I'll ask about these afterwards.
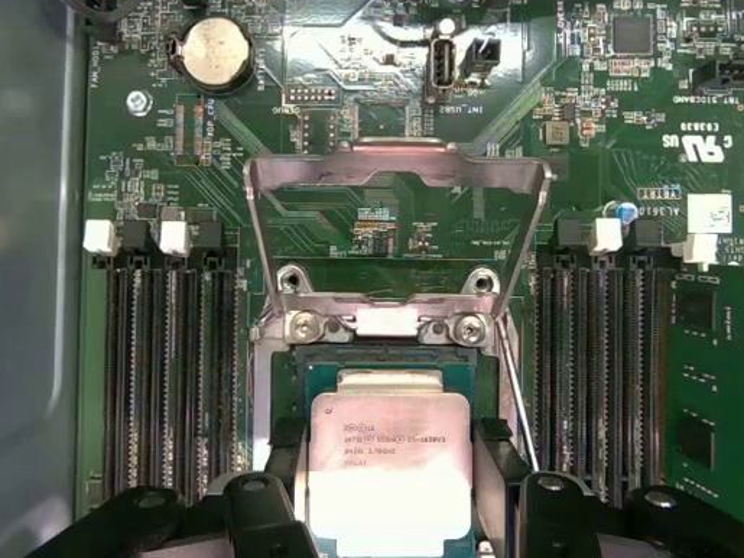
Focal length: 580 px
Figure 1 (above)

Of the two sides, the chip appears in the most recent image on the right.
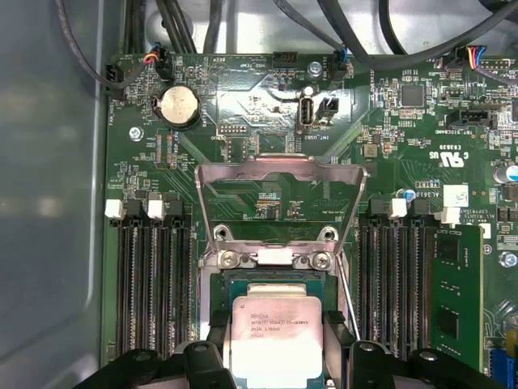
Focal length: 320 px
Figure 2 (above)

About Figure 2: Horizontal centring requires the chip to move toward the left.
